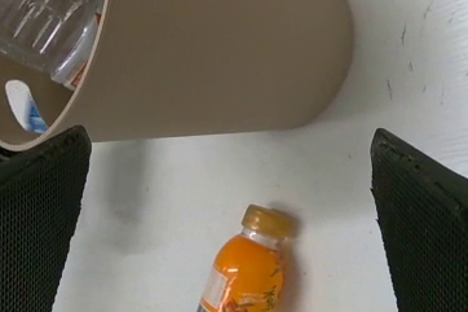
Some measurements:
Find the orange bottle. Give the pixel, then the depth in centimeters.
(242, 298), 41.4 centimeters
What is the fingertip distance to the bin at (215, 25)?
It's 15.8 centimeters.
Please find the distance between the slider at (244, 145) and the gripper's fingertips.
No slider in view, so I can't say.
